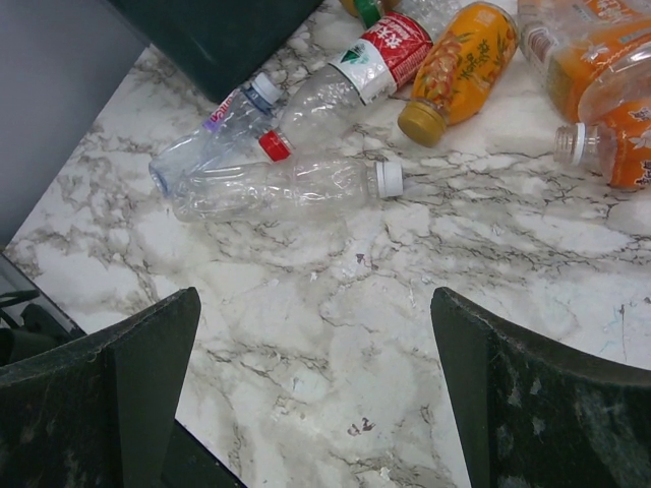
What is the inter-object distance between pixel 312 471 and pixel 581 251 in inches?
10.17

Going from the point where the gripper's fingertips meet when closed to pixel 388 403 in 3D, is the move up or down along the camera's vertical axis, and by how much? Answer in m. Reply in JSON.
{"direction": "down", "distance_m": 0.098}

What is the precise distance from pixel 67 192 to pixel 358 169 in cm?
46.3

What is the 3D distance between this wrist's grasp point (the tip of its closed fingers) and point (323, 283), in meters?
0.21

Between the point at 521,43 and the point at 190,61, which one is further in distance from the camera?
the point at 190,61

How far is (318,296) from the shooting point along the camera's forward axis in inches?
13.98

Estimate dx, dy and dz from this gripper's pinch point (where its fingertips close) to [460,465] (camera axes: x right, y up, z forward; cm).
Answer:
(9.5, -12.9, 11.9)

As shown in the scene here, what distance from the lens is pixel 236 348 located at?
1.207 feet

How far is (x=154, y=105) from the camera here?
567 millimetres

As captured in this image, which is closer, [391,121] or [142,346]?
[142,346]

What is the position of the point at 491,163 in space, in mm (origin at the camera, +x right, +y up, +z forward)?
(139, 71, 338)

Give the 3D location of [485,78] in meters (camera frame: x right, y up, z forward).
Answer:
(0.134, 0.143, 0.337)

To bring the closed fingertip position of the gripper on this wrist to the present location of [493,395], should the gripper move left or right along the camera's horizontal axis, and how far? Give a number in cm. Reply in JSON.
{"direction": "right", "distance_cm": 4.5}

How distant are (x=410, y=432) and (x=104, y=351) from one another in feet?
0.82

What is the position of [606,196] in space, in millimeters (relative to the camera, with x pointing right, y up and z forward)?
(207, 37, 293)

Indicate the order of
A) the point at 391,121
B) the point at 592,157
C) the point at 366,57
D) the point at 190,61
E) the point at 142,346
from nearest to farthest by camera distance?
the point at 142,346, the point at 592,157, the point at 366,57, the point at 391,121, the point at 190,61

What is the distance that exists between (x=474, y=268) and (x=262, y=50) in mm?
368

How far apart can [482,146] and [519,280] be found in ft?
0.41

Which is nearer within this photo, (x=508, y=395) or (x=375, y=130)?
(x=508, y=395)

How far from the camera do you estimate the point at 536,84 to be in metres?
0.35

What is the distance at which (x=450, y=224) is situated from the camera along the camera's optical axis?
33.3cm

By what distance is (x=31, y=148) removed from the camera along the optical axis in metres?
0.60

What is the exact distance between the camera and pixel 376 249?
35.0 cm

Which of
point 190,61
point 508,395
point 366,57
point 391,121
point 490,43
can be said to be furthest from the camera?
point 190,61

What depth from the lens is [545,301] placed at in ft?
0.93

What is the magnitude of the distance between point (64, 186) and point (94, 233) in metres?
0.13

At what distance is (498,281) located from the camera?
0.989 ft
